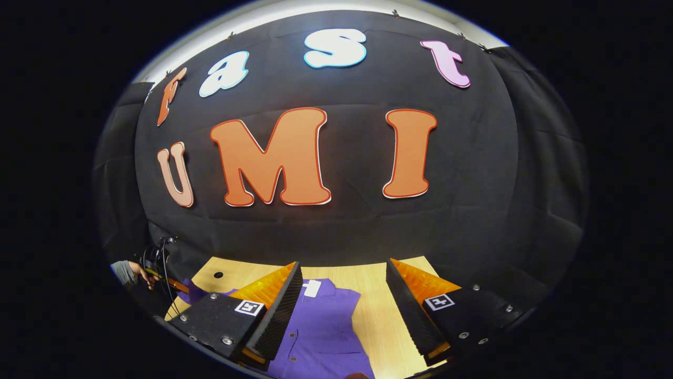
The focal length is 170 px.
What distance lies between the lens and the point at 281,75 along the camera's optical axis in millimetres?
309

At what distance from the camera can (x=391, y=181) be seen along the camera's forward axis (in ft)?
1.511

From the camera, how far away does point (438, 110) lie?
360 mm

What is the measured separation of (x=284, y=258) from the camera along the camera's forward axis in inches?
24.21

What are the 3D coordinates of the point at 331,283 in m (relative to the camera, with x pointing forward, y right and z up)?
(0.553, -0.021, -0.385)

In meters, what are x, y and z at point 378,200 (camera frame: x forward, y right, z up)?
(0.492, 0.123, -0.022)

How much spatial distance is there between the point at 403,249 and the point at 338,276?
293mm

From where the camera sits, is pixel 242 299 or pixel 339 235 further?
pixel 339 235

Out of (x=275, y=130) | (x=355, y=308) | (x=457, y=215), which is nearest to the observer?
(x=275, y=130)

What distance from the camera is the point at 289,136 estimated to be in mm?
378

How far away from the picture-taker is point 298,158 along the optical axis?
40.5 centimetres

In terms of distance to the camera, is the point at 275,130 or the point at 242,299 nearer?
the point at 242,299

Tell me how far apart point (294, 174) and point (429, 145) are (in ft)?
1.278

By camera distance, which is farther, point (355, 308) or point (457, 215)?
point (457, 215)

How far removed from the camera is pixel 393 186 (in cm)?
47.0

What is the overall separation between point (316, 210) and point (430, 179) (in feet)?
1.216

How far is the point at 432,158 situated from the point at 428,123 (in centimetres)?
11.9

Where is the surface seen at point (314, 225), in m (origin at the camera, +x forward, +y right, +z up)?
(0.525, -0.072, -0.114)

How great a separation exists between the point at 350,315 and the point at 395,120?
655 mm

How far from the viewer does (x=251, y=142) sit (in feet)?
1.241

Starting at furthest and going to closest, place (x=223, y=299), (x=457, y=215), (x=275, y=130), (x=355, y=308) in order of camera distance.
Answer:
(x=457, y=215) → (x=355, y=308) → (x=275, y=130) → (x=223, y=299)

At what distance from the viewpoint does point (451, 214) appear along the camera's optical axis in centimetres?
54.2

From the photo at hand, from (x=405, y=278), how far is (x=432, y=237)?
62.4 centimetres
